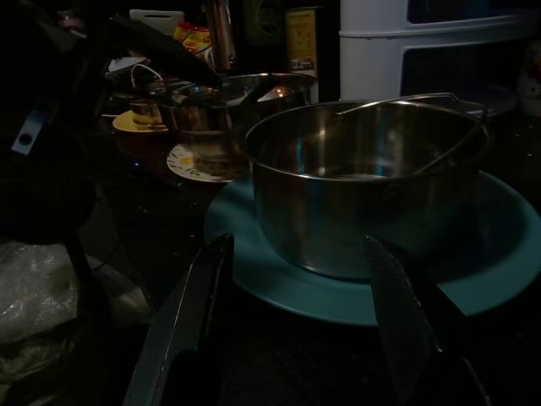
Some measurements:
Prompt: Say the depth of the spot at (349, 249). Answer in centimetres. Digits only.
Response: 17.6

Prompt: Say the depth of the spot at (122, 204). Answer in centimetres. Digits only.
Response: 31.1

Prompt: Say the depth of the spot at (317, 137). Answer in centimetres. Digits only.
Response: 27.4

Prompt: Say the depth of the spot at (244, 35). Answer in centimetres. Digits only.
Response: 69.4

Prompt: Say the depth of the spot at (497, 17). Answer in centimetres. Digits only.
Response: 36.3

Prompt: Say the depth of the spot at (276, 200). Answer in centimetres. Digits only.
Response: 18.9

